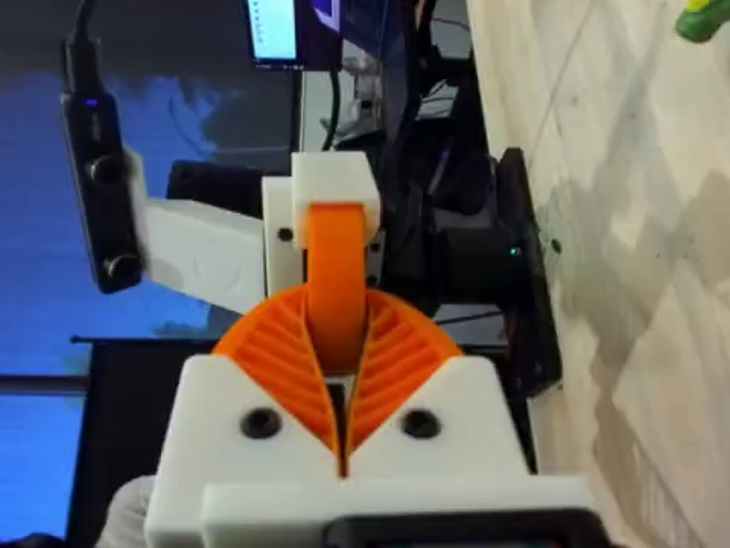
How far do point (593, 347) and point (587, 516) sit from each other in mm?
266

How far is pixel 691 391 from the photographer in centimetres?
26.7

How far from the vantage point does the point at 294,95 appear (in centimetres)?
275.1

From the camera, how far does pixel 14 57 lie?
2696 mm

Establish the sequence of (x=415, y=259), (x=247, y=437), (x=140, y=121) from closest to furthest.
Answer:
(x=247, y=437)
(x=415, y=259)
(x=140, y=121)

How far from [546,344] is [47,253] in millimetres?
2593

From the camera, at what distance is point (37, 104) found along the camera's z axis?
8.667 ft

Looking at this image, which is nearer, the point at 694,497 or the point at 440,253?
the point at 694,497

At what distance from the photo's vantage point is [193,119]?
268.8 cm

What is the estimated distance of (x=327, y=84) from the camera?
2657 mm

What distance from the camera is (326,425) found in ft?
0.48

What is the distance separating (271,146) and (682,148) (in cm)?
254.3

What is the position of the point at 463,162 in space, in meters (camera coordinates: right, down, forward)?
(0.316, -0.365, 1.834)

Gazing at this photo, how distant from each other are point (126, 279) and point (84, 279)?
2389 millimetres

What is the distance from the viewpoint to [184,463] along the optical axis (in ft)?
0.41

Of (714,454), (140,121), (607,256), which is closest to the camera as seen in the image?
(714,454)

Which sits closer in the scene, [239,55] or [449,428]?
[449,428]

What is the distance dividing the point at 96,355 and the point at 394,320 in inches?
76.64

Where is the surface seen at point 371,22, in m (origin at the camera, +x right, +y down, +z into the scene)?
(0.012, -0.482, 1.061)

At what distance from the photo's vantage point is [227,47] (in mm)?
2823

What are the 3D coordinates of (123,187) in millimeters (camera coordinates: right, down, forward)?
(-141, -50, 315)

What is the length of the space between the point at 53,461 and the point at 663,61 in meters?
2.53

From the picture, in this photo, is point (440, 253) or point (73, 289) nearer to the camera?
point (440, 253)
